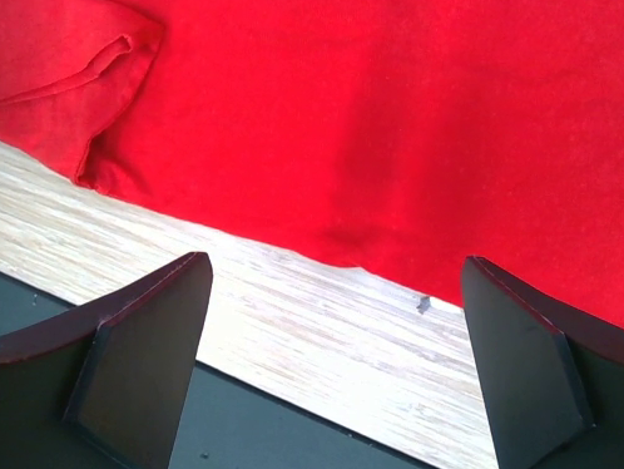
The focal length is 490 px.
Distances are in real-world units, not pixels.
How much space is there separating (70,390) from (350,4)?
0.207 metres

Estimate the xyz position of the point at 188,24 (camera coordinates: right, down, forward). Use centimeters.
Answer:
(-6.5, -11.1, 25.8)

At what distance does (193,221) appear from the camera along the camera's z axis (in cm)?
28.9

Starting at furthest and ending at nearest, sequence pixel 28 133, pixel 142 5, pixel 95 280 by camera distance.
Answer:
pixel 95 280 > pixel 28 133 > pixel 142 5

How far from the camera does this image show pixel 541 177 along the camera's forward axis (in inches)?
8.63

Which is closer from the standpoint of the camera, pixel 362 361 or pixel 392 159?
pixel 392 159

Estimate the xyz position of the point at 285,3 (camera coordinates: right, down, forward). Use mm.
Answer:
(-13, -114, 238)

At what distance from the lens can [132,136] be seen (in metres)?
0.286

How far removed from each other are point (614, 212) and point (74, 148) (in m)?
0.280

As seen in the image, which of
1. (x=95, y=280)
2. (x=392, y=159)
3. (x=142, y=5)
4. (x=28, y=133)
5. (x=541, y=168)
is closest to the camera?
(x=541, y=168)

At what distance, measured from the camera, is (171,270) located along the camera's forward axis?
5.08 inches

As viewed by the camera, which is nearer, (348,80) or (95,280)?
(348,80)

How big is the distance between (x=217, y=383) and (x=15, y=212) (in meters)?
0.177

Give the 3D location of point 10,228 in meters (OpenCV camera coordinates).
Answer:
(-0.203, -0.004, 0.341)

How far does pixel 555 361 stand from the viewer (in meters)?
0.084

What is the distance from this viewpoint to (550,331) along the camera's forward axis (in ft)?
0.286

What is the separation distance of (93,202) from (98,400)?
0.819 ft

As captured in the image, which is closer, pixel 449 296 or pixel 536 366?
pixel 536 366

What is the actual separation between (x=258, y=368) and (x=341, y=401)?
0.175 ft

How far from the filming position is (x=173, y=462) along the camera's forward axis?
1.110ft

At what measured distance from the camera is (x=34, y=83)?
0.296 metres

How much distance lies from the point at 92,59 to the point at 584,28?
10.00 inches

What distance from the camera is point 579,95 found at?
20.5 centimetres
